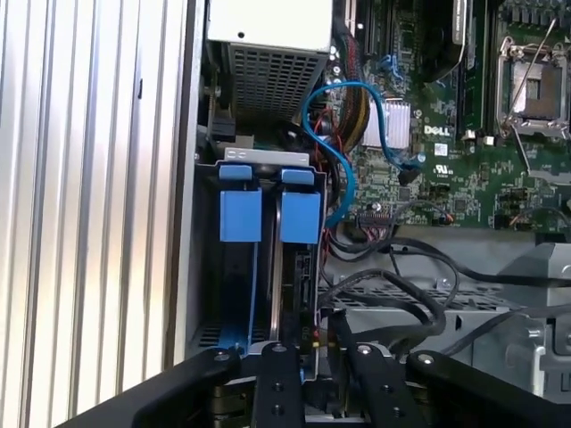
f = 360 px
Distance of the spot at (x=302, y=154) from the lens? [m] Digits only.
0.185
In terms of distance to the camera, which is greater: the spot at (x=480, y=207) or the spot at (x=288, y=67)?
spot at (x=480, y=207)
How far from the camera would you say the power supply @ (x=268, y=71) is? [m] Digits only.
0.203
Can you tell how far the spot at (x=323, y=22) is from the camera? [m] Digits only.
0.179
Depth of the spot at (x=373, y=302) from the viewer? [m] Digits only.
0.254
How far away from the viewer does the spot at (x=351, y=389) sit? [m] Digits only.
0.094
